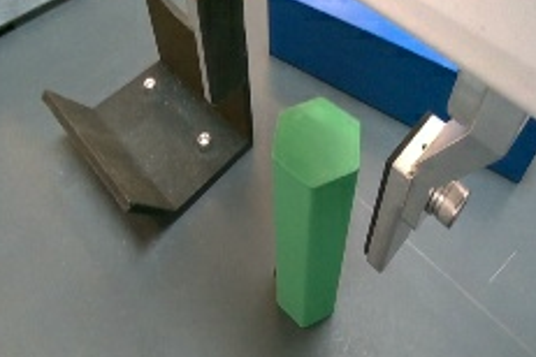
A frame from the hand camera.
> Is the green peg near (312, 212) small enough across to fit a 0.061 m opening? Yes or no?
yes
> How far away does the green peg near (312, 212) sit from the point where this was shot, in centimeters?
about 15.2 cm
